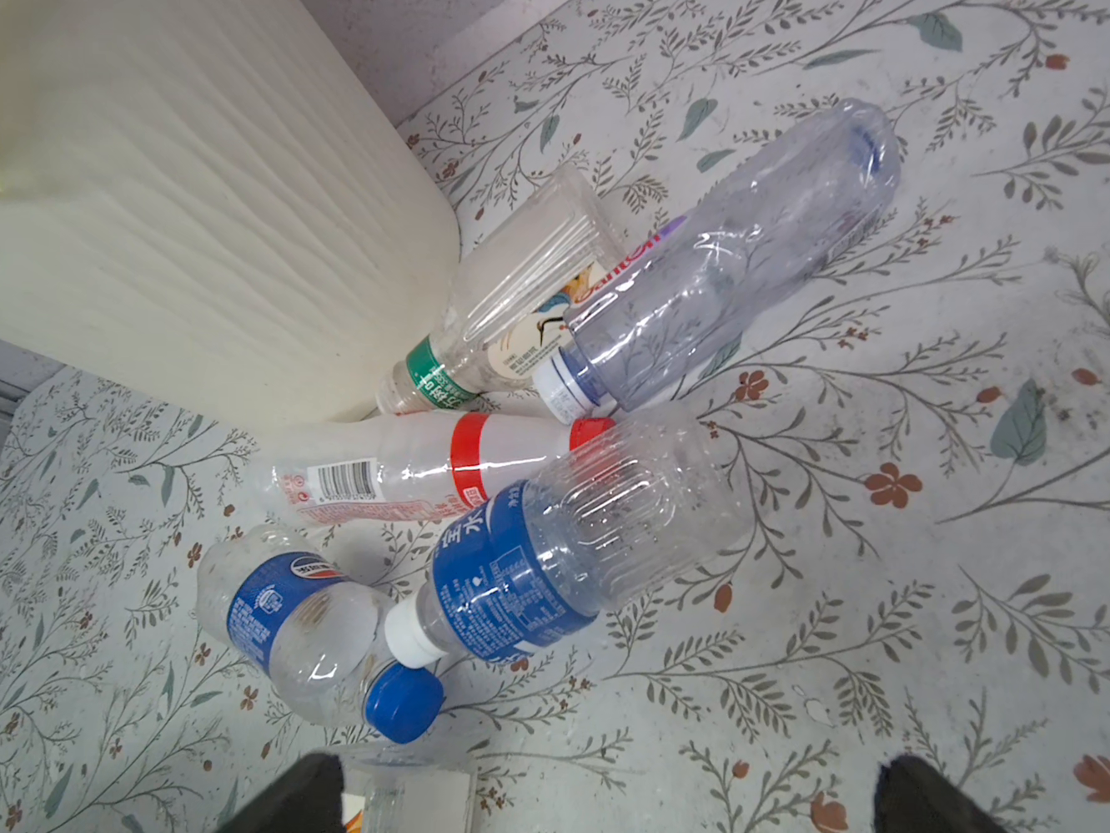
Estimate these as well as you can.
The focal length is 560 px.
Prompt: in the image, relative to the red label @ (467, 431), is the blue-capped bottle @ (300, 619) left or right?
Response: left

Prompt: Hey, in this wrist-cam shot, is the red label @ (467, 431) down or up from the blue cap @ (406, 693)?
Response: up

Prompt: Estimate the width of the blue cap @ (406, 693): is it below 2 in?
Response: yes

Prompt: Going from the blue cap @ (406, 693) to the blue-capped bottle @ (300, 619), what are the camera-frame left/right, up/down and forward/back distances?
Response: left 2.2 in, up 1.0 in, forward 0.6 in

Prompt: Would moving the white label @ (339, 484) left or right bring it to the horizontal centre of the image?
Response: right

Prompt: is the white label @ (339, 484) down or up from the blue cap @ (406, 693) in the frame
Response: up

